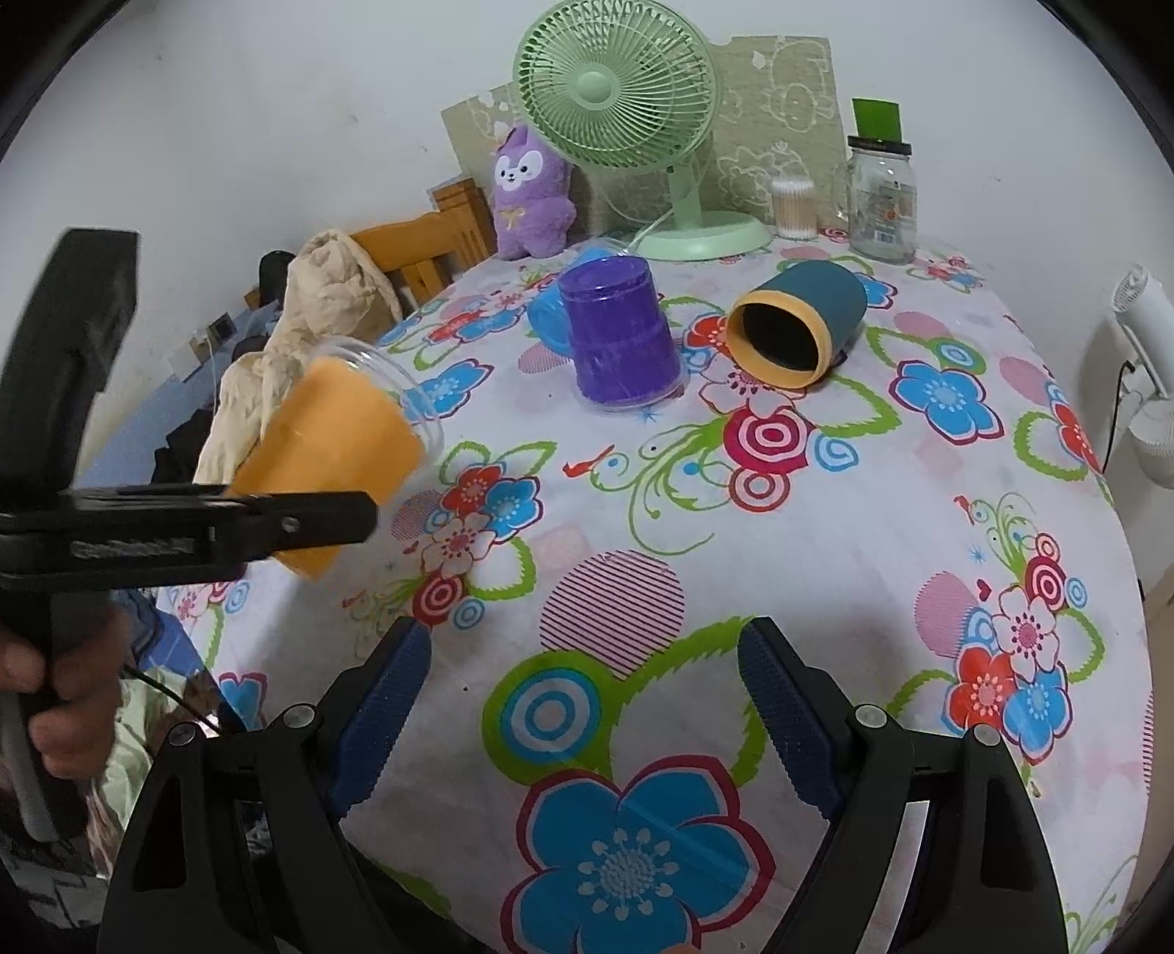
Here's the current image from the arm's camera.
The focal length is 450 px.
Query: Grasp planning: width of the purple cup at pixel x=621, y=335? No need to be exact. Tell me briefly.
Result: About 58 mm across.
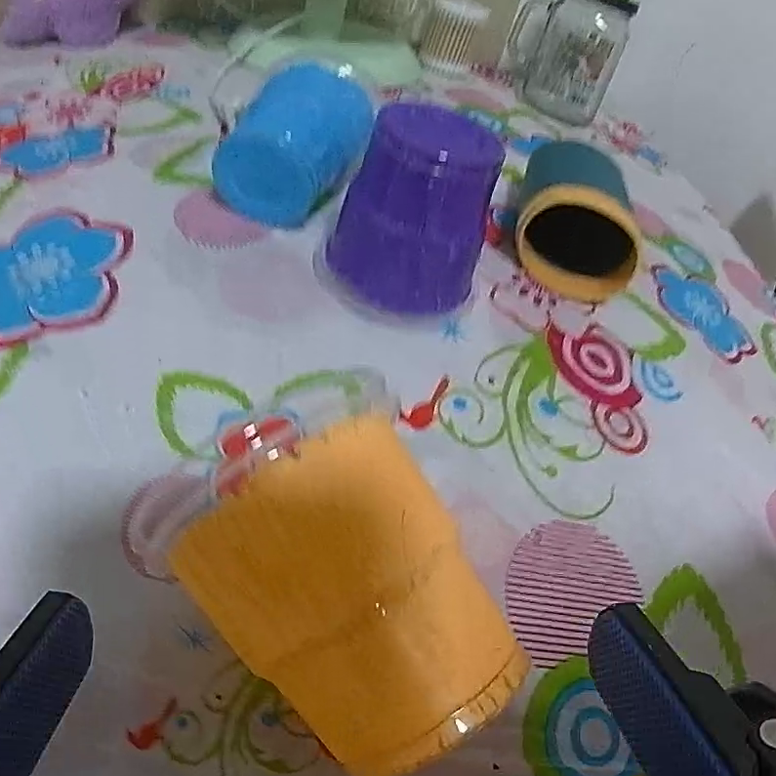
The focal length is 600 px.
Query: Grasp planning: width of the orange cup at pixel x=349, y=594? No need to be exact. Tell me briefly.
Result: About 55 mm across.
